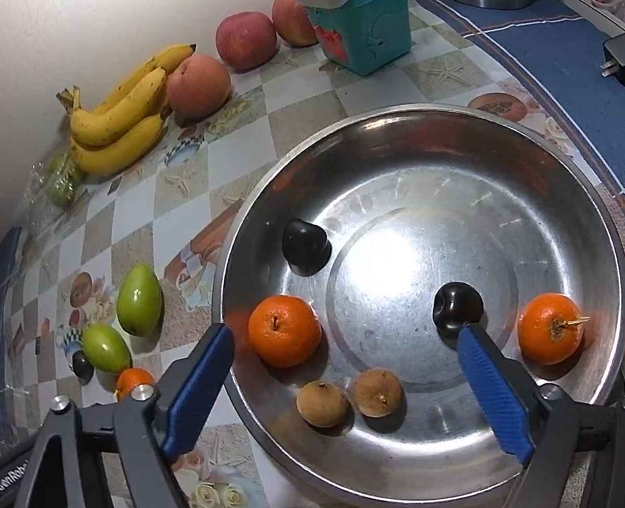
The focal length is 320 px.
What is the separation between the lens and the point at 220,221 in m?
0.244

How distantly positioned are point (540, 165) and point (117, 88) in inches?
17.69

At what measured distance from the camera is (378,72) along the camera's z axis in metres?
0.256

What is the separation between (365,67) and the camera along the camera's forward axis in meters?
0.250

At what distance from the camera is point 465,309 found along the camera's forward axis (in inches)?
5.59

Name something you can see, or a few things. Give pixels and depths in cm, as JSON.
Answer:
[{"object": "steel bowl", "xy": [599, 248], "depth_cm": 11.9}]

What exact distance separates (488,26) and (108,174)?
48.3 centimetres

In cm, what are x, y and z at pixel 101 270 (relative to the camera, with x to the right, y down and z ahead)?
(-22.2, 1.9, 28.1)

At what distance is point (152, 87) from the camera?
288 mm

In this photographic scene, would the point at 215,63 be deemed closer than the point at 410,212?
No

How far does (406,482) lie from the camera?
121 mm

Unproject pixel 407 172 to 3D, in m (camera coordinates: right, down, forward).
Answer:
(0.063, -0.055, 0.202)

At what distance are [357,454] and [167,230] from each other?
0.229m

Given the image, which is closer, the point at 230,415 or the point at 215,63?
the point at 230,415

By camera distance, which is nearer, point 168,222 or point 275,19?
point 168,222

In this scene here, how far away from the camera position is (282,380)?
0.173m

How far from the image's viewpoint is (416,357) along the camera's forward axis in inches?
6.35

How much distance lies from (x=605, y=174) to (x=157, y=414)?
0.279m
